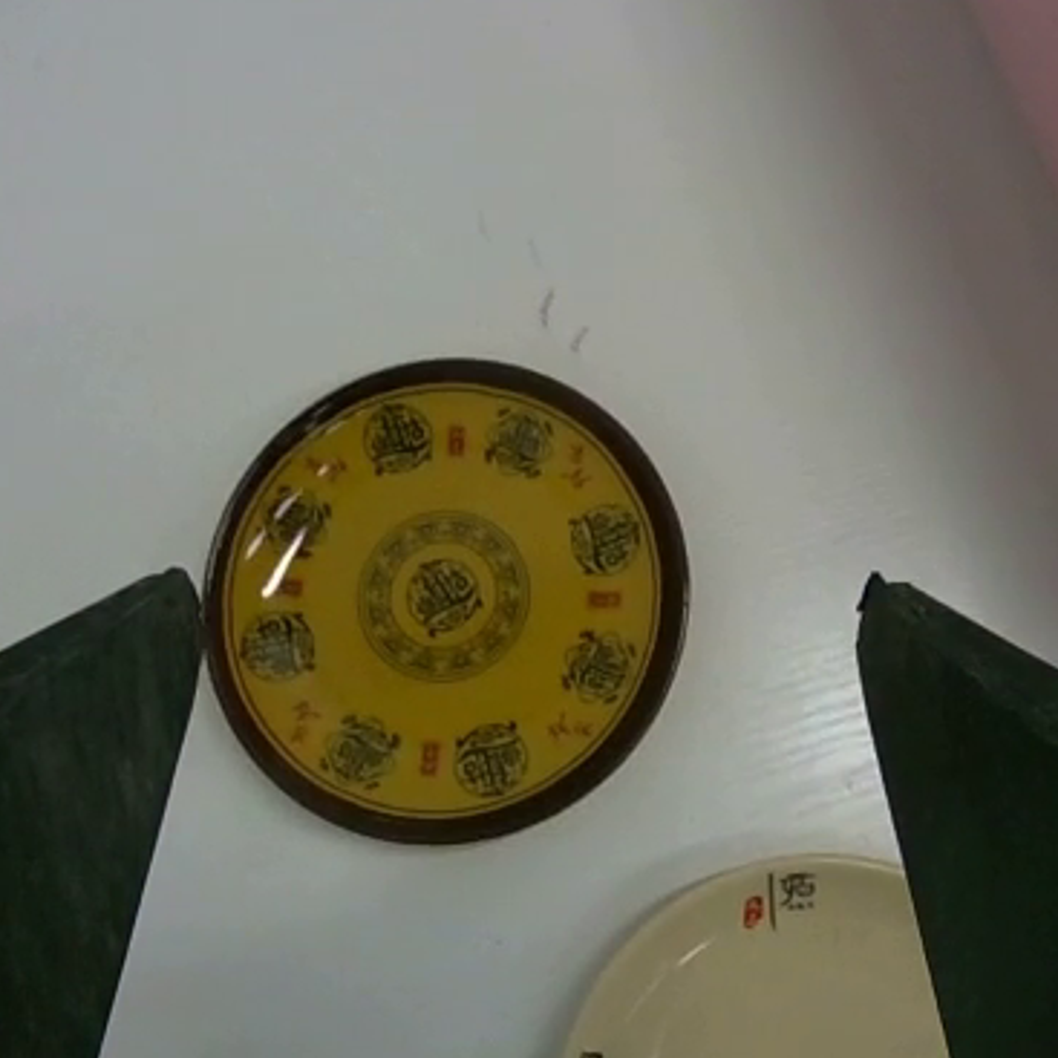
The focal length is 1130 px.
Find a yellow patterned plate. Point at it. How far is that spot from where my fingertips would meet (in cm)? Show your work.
Where the fingertips would meet: at (527, 607), depth ~ 14.9 cm
Yellow patterned plate: at (448, 572), depth ~ 36.1 cm
Forward = object depth - fingertip depth = 36.1 - 14.9 = 21.2 cm
Right of the fingertips ~ -3.5 cm
Down from the fingertips ~ 1.5 cm
Straight-line distance = sqrt(forward**2 + right**2 + down**2) = sqrt(21.2**2 + (-3.5)**2 + 1.5**2) = 21.5 cm
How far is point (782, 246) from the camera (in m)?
0.391
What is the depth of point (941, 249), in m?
0.386
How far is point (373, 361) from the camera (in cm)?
38.9
